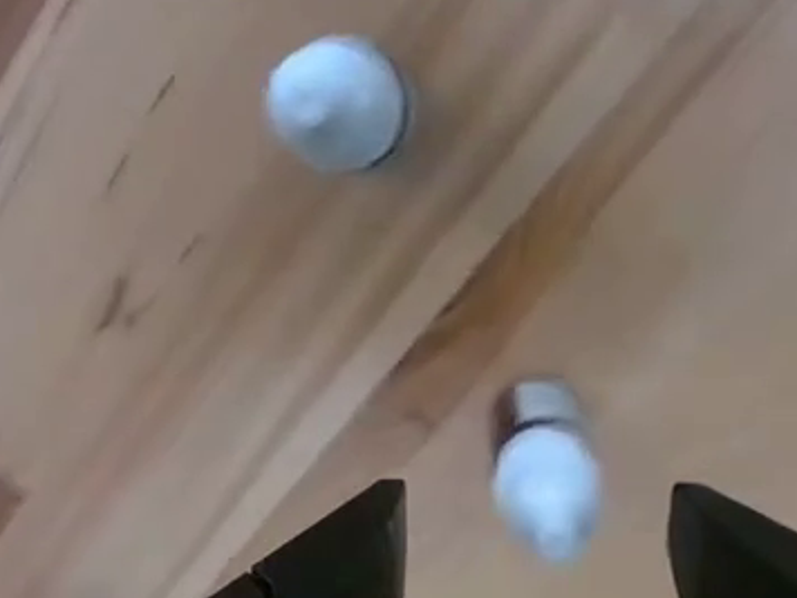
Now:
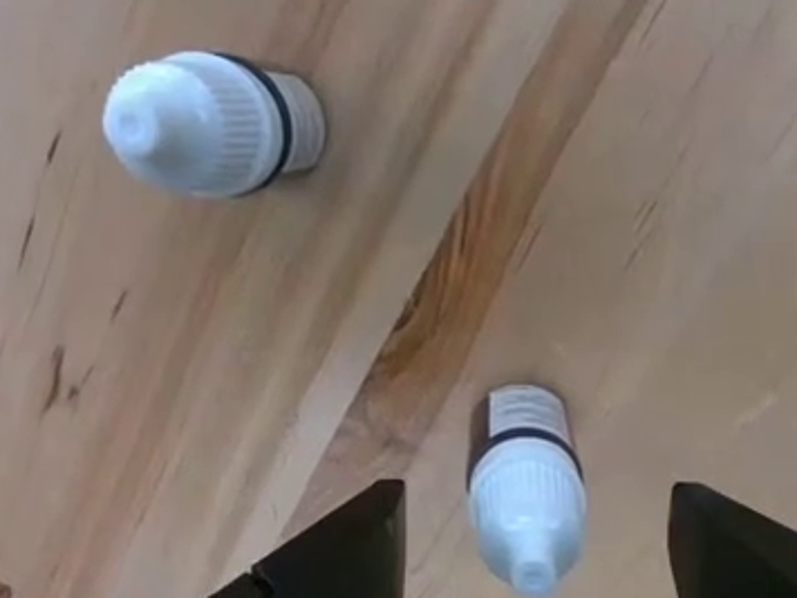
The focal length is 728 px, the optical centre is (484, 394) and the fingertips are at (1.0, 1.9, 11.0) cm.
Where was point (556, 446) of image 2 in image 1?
[578, 436]
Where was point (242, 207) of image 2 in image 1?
[328, 180]
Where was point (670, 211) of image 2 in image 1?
[715, 240]
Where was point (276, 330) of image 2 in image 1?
[333, 297]
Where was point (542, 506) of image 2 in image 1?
[564, 486]
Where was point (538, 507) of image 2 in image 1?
[560, 486]
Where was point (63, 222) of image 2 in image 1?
[157, 162]
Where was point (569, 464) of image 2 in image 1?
[589, 452]
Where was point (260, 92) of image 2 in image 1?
[398, 89]
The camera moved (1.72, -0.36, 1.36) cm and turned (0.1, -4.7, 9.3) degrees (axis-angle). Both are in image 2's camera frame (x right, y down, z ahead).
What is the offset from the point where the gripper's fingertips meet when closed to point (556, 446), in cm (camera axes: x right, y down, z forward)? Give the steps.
Match in image 1: (578, 436)
Lens distortion: small
With the camera's turn undone = (578, 436) rotated by (-0.1, 4.7, -9.3) degrees = (645, 417)
Shift in x = 645 - 556 = 89 px
Pixels from centre = 645 - 484 = 161 px
Depth = (focal length × move right - pixels from centre × move ahead) / shift = (728 × 1.72 - 161 × 1.36) / 89 = (1252.16 - 218.96) / 89 = 1033.2 / 89 = 11.6 cm
Right of the camera = (x - centre x) × depth / focal length = (556 - 484) × 11.6 / 728 = 1.1 cm
Down from the camera = (y - centre y) × depth / focal length = (446 - 394) × 11.6 / 728 = 0.8 cm
Offset = (right, down, depth) - fingertips = (1.1, 0.8, 11.6) - (1.0, 1.9, 11.0) = (0.1, -1.1, 0.6) cm
Would closing now pinch that exact spot? maybe
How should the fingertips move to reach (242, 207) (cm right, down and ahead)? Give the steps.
Match in image 1: (328, 180)
Lens distortion: small
With the camera's turn undone = (328, 180) rotated by (-0.1, 4.7, -9.3) degrees = (358, 208)
Shift in x = 358 - 242 = 116 px
Pixels from centre = 358 - 484 = -126 px
Depth = (focal length × move right - pixels from centre × move ahead) / shift = (728 × 1.72 - (-126) × 1.36) / 116 = (1252.16 - (-171.36)) / 116 = 1423.52 / 116 = 12.3 cm
Right of the camera = (x - centre x) × depth / focal length = (242 - 484) × 12.3 / 728 = -4.1 cm
Down from the camera = (y - centre y) × depth / focal length = (207 - 394) × 12.3 / 728 = -3.2 cm
Offset = (right, down, depth) - fingertips = (-4.1, -3.2, 12.3) - (1.0, 1.9, 11.0) = (-5.1, -5.1, 1.3) cm
Would closing now pinch that exact spot? no
